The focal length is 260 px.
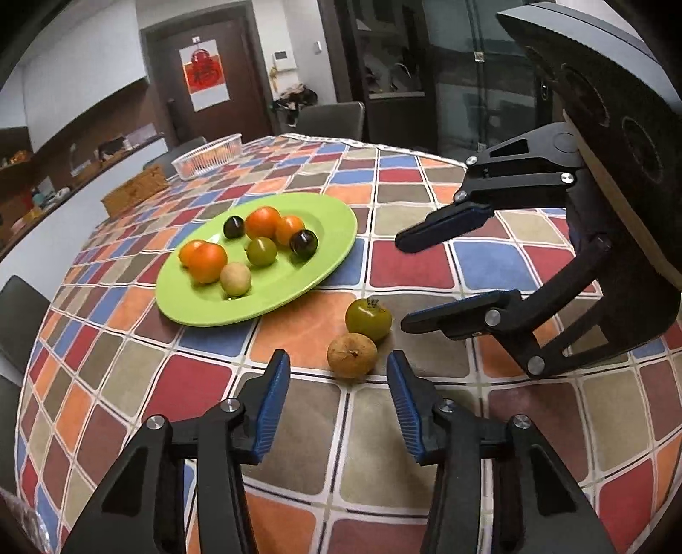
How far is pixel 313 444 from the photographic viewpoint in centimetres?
12.1

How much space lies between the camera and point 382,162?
43.6 cm

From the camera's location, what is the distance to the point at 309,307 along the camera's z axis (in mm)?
197

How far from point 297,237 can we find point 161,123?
2137mm

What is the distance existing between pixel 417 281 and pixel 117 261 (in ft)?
1.622

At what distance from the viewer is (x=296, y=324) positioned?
186 mm

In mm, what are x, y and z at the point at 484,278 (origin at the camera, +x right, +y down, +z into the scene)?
(118, -9, 189)

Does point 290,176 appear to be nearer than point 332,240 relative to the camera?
No

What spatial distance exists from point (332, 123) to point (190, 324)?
72.5 cm

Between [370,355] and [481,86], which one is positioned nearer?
[370,355]

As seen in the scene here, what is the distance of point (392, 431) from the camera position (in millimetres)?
121

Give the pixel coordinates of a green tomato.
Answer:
[368,318]

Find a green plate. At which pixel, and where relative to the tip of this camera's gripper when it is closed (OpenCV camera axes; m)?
(324, 255), offset (-0.011, -0.063, 0.086)

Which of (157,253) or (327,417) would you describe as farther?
(157,253)

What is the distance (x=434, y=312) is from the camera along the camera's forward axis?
0.365 feet

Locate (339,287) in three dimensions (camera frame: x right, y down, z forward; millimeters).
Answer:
(1, -1, 207)

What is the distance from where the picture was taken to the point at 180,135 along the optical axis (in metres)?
1.656

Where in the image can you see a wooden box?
(135, 189)

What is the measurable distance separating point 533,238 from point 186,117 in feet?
8.107

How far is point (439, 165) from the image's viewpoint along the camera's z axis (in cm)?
39.2
